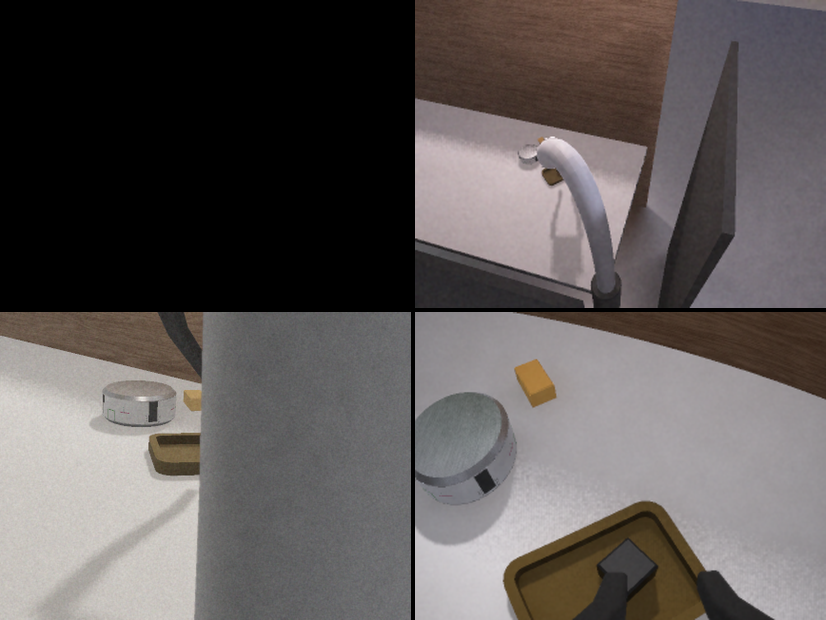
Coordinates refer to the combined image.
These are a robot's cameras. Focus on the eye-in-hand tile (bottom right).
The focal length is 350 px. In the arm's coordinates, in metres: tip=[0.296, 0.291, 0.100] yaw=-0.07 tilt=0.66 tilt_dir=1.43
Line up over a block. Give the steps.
Block: pixel (630, 565)
Spot straight below the gripper: (650, 607)
Gap right in the picture: about -0.012 m
Gap up in the picture: about 0.020 m
Picture right, in the arm's axes = (cos(yaw), sin(yaw)) = (cos(-0.07), sin(-0.07)) = (0.998, -0.070)
Picture up, in the arm's axes = (-sin(yaw), cos(yaw)) = (0.070, 0.998)
Move = gap right * picture right + gap up * picture up = -0.012 * (0.998, -0.070) + 0.020 * (0.070, 0.998) = (-0.011, 0.021) m
Goal = tip + move = (0.296, 0.291) + (-0.011, 0.021) = (0.285, 0.312) m
Distance to move = sqrt((-0.011)^2 + 0.021^2) = 0.024 m
Lined up to begin with (within 0.02 m)? 0.024 >= 0.02, so no
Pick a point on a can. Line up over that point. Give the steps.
Can: pixel (461, 447)
Spot straight below the gripper: (650, 607)
Gap right in the picture: about -0.129 m
Gap up in the picture: about 0.090 m
Picture right, in the arm's axes = (cos(yaw), sin(yaw)) = (cos(-0.07), sin(-0.07)) = (0.998, -0.070)
Picture up, in the arm's axes = (-sin(yaw), cos(yaw)) = (0.070, 0.998)
Move = gap right * picture right + gap up * picture up = -0.129 * (0.998, -0.070) + 0.090 * (0.070, 0.998) = (-0.122, 0.099) m
Goal = tip + move = (0.296, 0.291) + (-0.122, 0.099) = (0.174, 0.390) m
Distance to move = sqrt((-0.122)^2 + 0.099^2) = 0.157 m
Lined up to begin with (within 0.02 m)? 0.157 >= 0.02, so no
